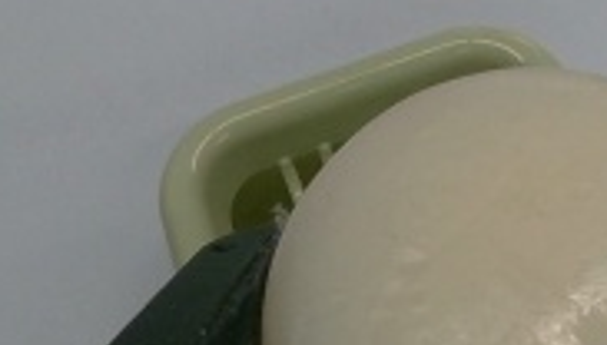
In camera coordinates, the pale green square holder seen at (x=250, y=144) has a depth of 14.8 cm.
In camera coordinates, pixel (x=363, y=84) has a depth of 14.7 cm.
In camera coordinates, pixel (x=310, y=273) has a depth of 7.2 cm.
In camera coordinates, pixel (x=439, y=306) has a depth of 6.3 cm.
In camera coordinates, pixel (x=499, y=91) has a depth of 7.6 cm.
In camera coordinates, pixel (x=552, y=223) has a depth of 6.4 cm.
Of pixel (x=416, y=237) and pixel (x=260, y=104), nearest the camera position is pixel (x=416, y=237).
The 3D distance between the pale green square holder seen at (x=250, y=144) and pixel (x=439, y=306) comes to 8.9 cm.
